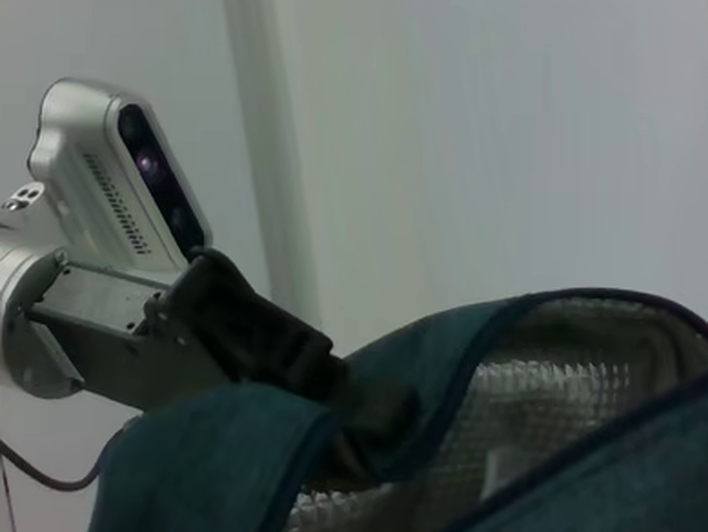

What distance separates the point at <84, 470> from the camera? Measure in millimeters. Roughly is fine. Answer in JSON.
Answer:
{"value_mm": 1446}
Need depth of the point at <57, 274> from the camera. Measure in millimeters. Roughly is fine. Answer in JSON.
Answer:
{"value_mm": 442}
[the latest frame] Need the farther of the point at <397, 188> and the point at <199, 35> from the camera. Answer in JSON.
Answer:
{"value": "point at <199, 35>"}
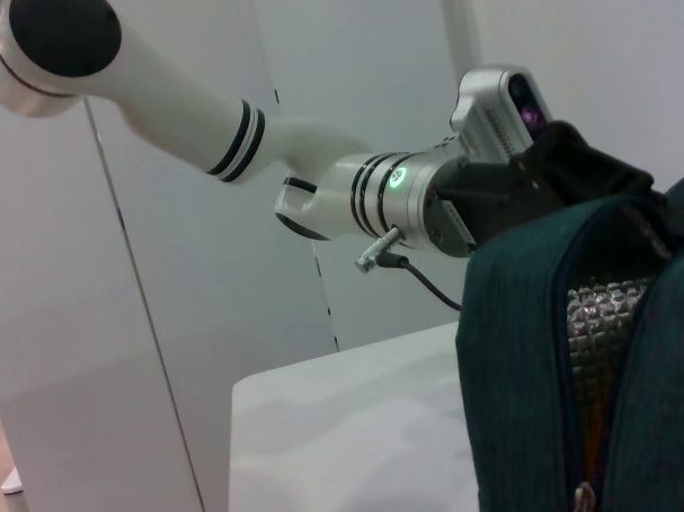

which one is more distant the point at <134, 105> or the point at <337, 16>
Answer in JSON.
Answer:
{"value": "point at <337, 16>"}
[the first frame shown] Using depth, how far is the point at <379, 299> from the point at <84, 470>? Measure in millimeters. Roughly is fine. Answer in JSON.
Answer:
{"value_mm": 553}
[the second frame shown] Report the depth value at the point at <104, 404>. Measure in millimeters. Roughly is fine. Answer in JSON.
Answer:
{"value_mm": 1557}
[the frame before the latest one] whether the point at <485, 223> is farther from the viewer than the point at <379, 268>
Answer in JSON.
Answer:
{"value": false}
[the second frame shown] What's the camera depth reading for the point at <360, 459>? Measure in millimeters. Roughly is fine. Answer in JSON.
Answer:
{"value_mm": 484}
